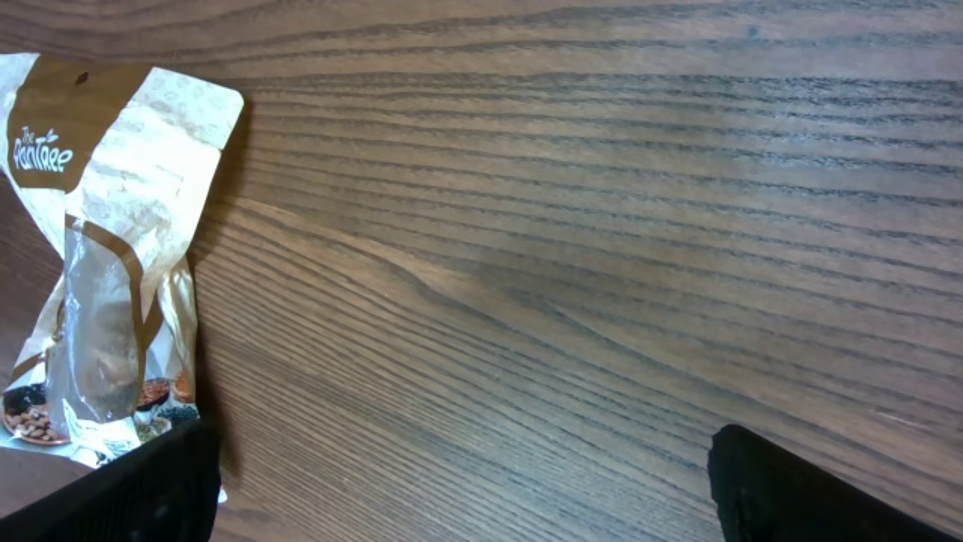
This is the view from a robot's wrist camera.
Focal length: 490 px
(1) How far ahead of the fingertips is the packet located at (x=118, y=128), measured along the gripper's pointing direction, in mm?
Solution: Approximately 136 millimeters.
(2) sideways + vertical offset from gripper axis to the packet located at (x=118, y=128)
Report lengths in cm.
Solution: Move the gripper 15.2 centimeters left and 4.0 centimeters up.
